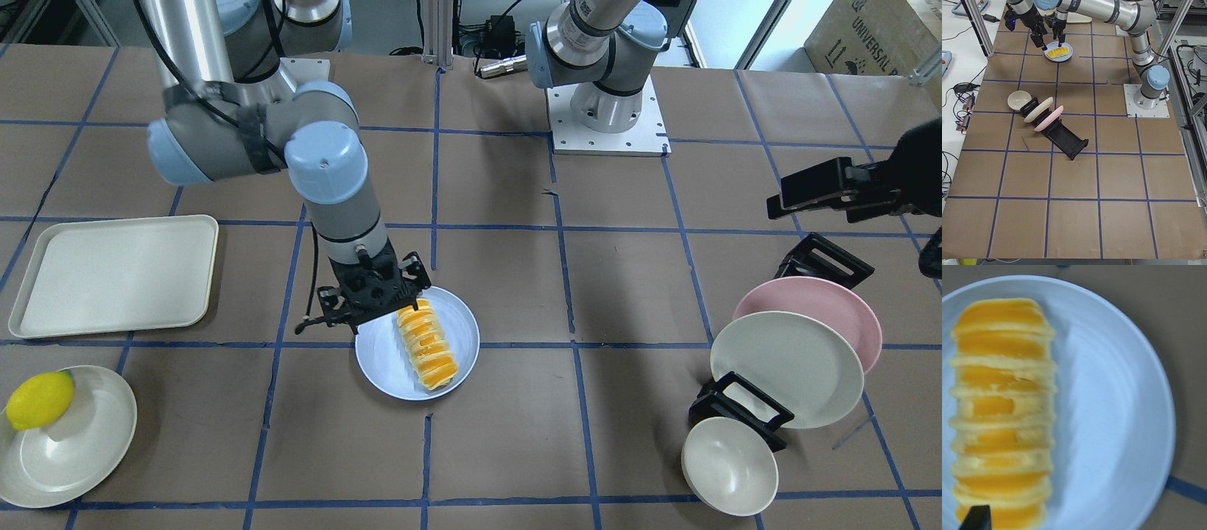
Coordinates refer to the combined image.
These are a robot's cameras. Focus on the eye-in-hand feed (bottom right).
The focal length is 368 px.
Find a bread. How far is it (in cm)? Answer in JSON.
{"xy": [1001, 417], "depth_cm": 21.4}
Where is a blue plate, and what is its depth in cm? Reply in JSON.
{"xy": [1131, 425], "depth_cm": 25.0}
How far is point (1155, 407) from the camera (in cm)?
23.5
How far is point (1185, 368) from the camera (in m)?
0.253
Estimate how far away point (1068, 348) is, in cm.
25.5
